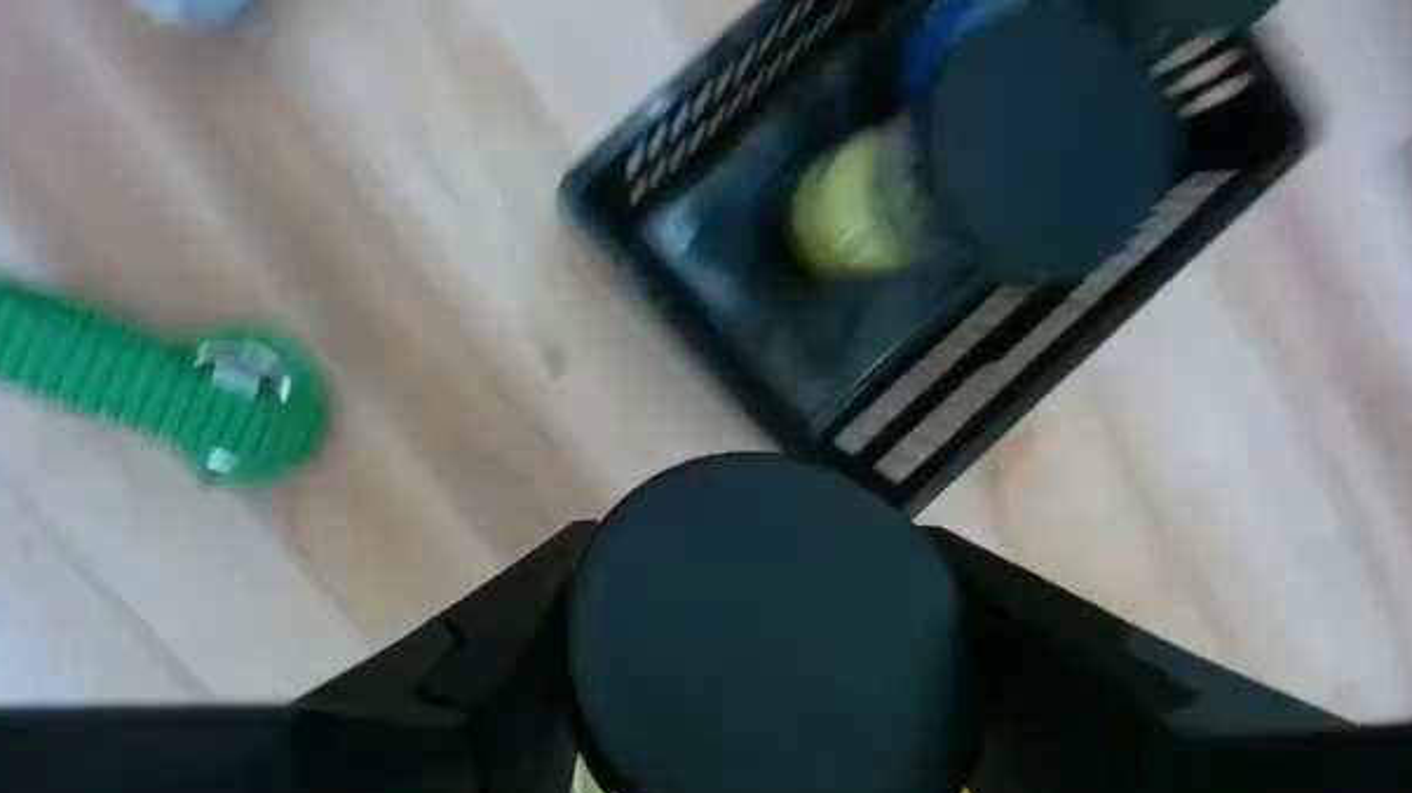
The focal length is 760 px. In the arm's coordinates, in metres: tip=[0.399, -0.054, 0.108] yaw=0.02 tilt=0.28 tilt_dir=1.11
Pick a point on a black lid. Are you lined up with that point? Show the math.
Black lid: pixel (775, 728)
Spot straight below the gripper: (759, 556)
Gap right in the picture ~ -0.006 m (measured in the arm's xy plane; from this camera angle, the point appears right of the landing spot)
Gap up in the picture ~ -0.007 m
Picture right, in the arm's axes = (cos(yaw), sin(yaw)) = (cos(0.02), sin(0.02)) = (1.000, 0.020)
Picture up, in the arm's axes = (-sin(yaw), cos(yaw)) = (-0.020, 1.000)
Move = gap right * picture right + gap up * picture up = -0.006 * (1.000, 0.020) + (-0.007) * (-0.020, 1.000) = (-0.006, -0.007) m
Goal = tip + move = (0.399, -0.054) + (-0.006, -0.007) = (0.393, -0.061) m
Distance to move = sqrt((-0.006)**2 + (-0.007)**2) = 0.009 m
Lined up (within 0.02 m)? 0.009 < 0.02, so yes
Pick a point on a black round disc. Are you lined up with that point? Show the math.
Black round disc: pixel (1047, 116)
Spot straight below the gripper: (759, 556)
Gap right in the picture ~ 0.051 m
Gap up in the picture ~ 0.068 m
Picture right, in the arm's axes = (cos(yaw), sin(yaw)) = (cos(0.02), sin(0.02)) = (1.000, 0.020)
Picture up, in the arm's axes = (-sin(yaw), cos(yaw)) = (-0.020, 1.000)
Move = gap right * picture right + gap up * picture up = 0.051 * (1.000, 0.020) + 0.068 * (-0.020, 1.000) = (0.050, 0.069) m
Goal = tip + move = (0.399, -0.054) + (0.050, 0.069) = (0.449, 0.015) m
Distance to move = sqrt(0.050**2 + 0.069**2) = 0.085 m
Lined up (within 0.02 m)? 0.085 >= 0.02, so no
